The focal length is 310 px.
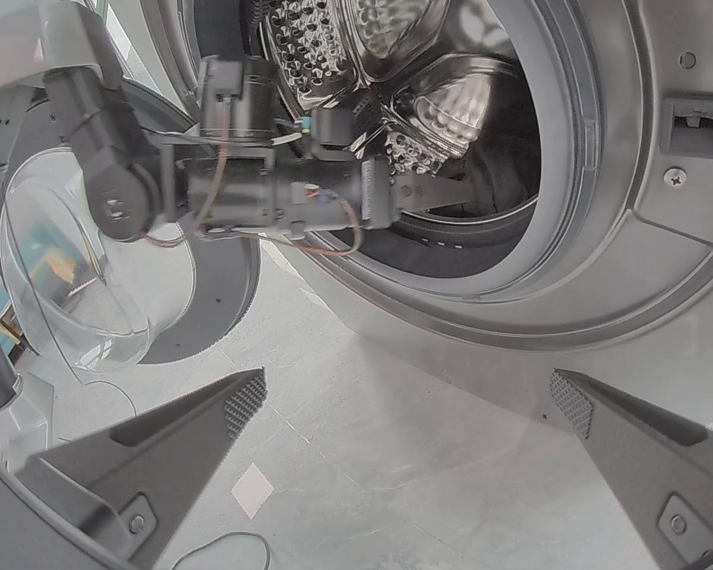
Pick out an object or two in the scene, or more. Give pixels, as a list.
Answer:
- thin cable [268, 553]

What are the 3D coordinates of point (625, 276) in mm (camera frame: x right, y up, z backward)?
(131, -2, -119)

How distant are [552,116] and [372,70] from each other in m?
0.477

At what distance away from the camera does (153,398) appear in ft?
2.866

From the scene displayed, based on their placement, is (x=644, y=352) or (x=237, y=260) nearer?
(x=644, y=352)

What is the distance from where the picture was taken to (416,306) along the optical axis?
1.092ft

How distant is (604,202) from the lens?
98mm

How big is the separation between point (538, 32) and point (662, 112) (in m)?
0.049

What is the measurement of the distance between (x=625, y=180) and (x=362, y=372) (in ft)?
1.904

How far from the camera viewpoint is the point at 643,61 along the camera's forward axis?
0.051m

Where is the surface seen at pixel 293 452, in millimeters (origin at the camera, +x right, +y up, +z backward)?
(-124, -325, -576)

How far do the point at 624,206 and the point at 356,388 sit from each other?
0.571 m

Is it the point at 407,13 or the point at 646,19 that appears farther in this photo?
the point at 407,13

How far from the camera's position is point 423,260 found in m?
0.285

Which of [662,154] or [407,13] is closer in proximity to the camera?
[662,154]

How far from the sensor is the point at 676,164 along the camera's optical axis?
6.5 cm

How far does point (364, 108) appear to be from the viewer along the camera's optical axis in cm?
44.9

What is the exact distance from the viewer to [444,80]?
0.375 meters
